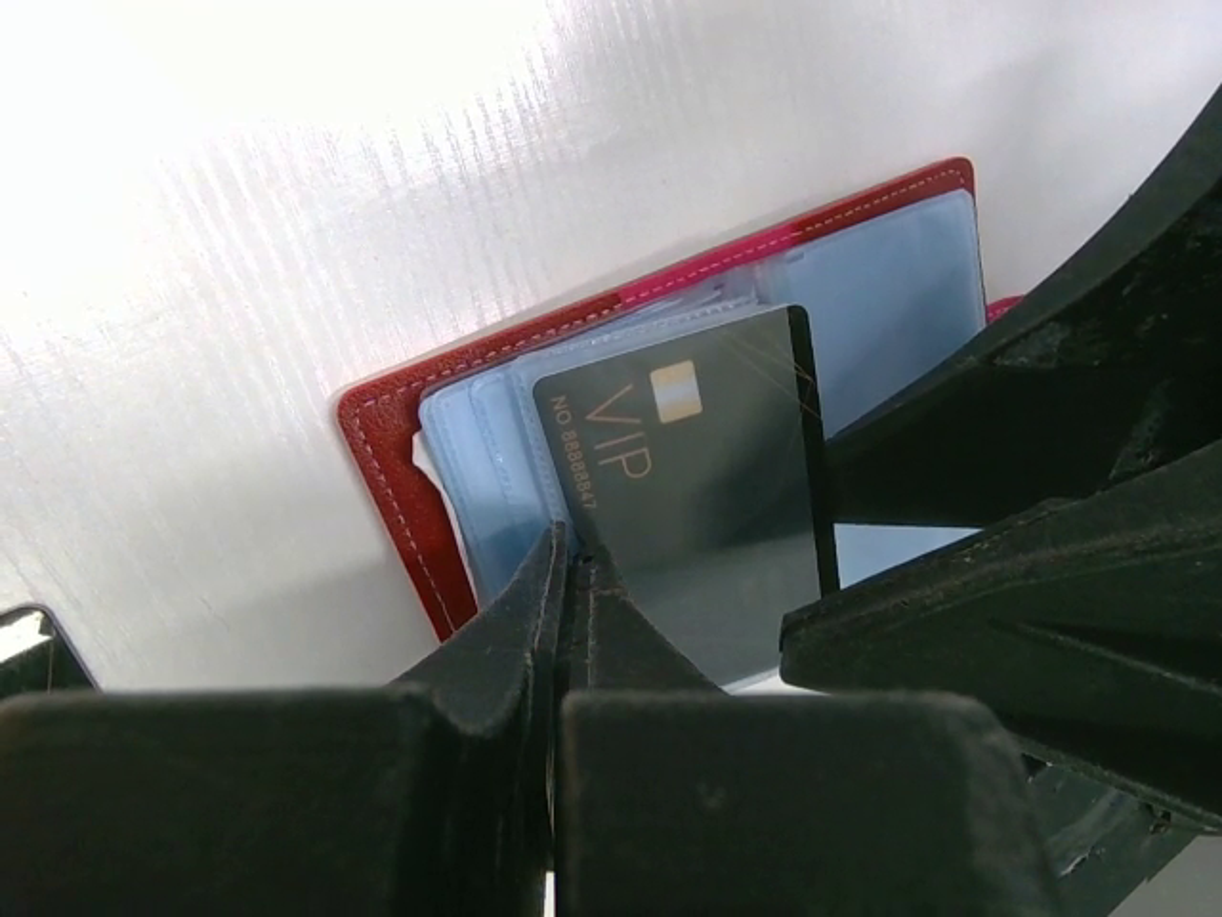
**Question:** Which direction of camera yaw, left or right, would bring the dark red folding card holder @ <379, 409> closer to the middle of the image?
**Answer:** left

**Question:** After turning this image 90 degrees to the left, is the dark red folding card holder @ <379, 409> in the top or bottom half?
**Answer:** bottom

